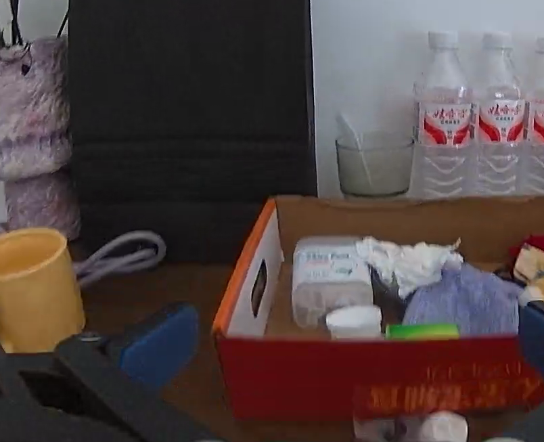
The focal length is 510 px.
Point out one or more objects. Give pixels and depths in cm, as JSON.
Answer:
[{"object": "wipes pack", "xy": [329, 280], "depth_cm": 39.0}, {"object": "yellow mug", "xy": [24, 290], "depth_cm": 35.8}]

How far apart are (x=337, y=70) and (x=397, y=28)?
8.5cm

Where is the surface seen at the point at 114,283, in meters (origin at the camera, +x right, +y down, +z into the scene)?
(-0.160, 0.064, 0.493)

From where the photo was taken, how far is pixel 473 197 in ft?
1.510

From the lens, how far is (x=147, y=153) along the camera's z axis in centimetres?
50.5

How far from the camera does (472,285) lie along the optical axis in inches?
14.92

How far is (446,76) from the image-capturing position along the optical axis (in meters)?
0.500

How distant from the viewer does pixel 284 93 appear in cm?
45.8

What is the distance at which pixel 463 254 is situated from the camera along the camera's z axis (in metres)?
0.480

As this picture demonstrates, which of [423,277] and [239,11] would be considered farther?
[239,11]

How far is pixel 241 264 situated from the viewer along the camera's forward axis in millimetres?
361

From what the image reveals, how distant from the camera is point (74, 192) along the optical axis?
1.911ft

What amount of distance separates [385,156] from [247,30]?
193mm

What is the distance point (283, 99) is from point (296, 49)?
0.049 metres

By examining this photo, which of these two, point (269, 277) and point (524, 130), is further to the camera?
point (524, 130)

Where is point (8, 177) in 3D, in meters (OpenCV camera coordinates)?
(-0.308, -0.044, 0.528)

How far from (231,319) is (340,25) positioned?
376 mm

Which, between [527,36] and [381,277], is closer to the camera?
[381,277]
